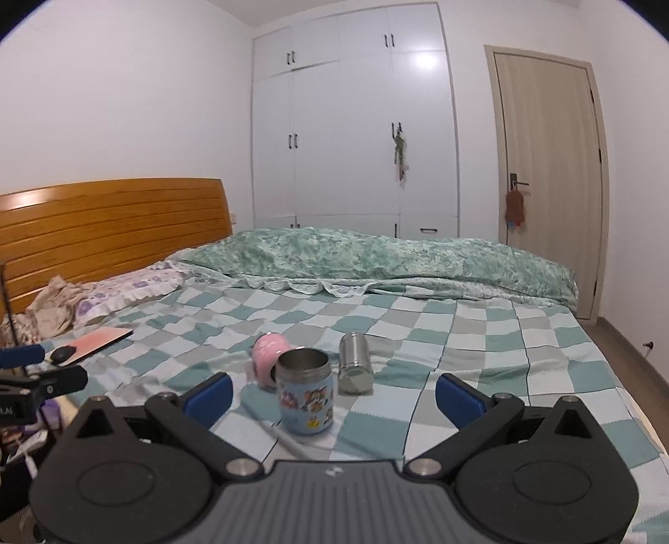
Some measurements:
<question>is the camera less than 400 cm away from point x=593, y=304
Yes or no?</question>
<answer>Yes.</answer>
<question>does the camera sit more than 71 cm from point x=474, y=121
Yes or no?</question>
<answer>Yes.</answer>
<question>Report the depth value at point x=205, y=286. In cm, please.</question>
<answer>About 120.2 cm.</answer>
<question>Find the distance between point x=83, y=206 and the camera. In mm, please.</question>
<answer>Roughly 1123 mm from the viewpoint.</answer>
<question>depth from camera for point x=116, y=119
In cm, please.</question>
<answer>Point x=116, y=119 sits about 123.7 cm away.</answer>
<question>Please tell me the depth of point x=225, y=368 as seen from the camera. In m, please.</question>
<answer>0.610 m, roughly.</answer>
